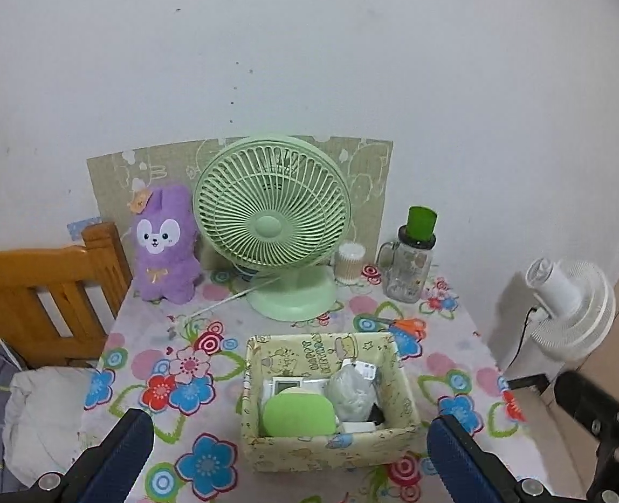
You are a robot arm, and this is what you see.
[request] I need the actual distance from the spot at x=66, y=444 to the spot at x=98, y=312, not the on-screen one.
[reply] 40.1 centimeters
[request] Which one is more in the foreground, the spot at x=66, y=444 or the spot at x=476, y=159?
[reply] the spot at x=66, y=444
[request] camera to the spot at x=273, y=282 distance pls
[reply] 63.3 centimeters
[request] Camera distance of the spot at x=58, y=316?
[reply] 69.6 centimeters
[request] Is the spot at x=387, y=249 further away from the camera than the spot at x=87, y=481? (Y/N)
[reply] Y
[request] Quick one: depth of the spot at x=98, y=312?
[reply] 71.8 centimeters
[request] Please compute the straight-line distance between the spot at x=87, y=481 and the spot at x=58, y=316.
[reply] 89.6 centimeters
[request] Determine the distance from the spot at x=273, y=282 to the spot at x=387, y=249.
[reply] 22.9 centimeters
